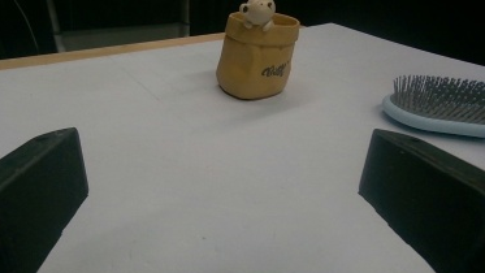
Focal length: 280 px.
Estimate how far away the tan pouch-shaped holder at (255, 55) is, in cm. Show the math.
Physical size ~ 7.6 cm
Edges: (223, 42), (292, 57)
Apparent size = sqrt((292 - 223)**2 + (57 - 42)**2) = 71 px
Depth = focal length * physical size / apparent size = 280 * 7.6 / 71 = 30.0 cm
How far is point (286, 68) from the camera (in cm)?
31.1
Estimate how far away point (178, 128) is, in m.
0.26
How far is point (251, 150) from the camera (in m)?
0.24
